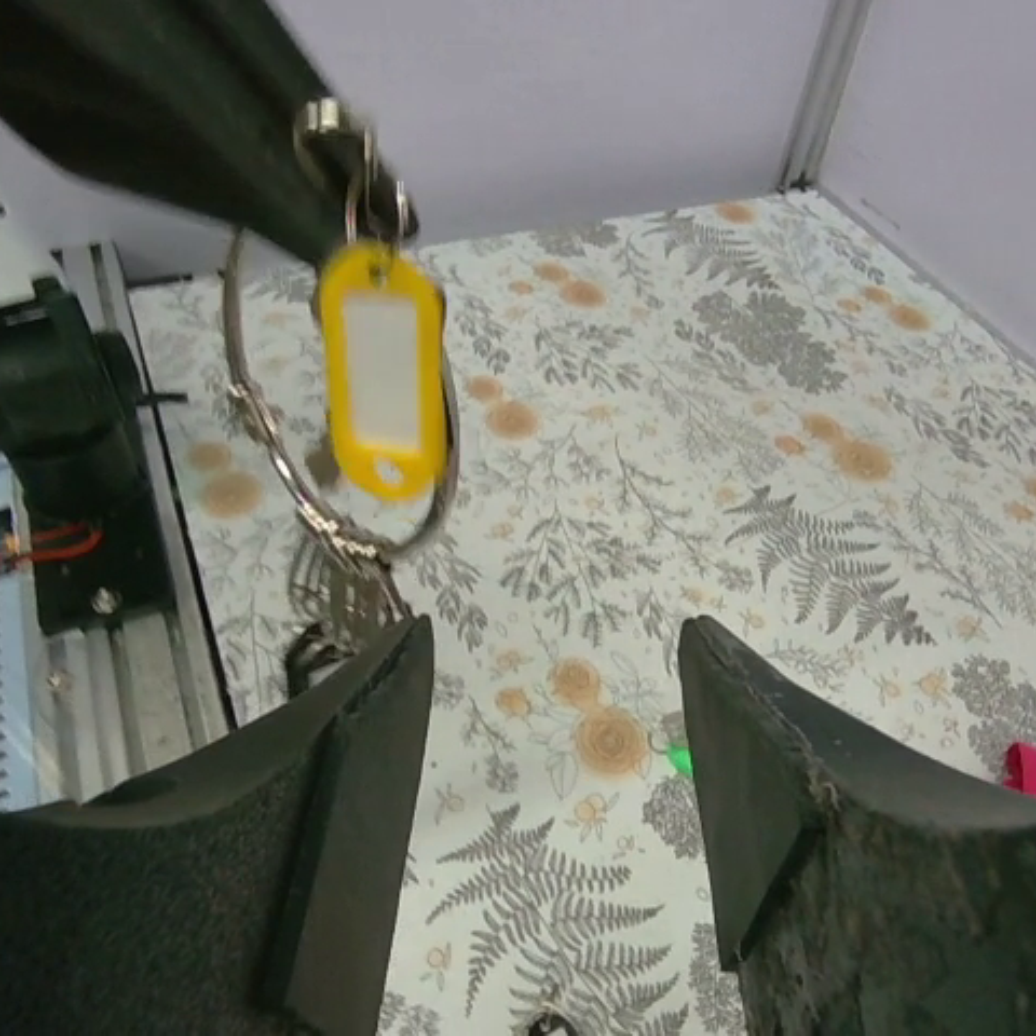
What is the maximum extent of the yellow tag?
A: 0.048 m
B: 0.032 m
C: 0.022 m
D: 0.071 m
=> A
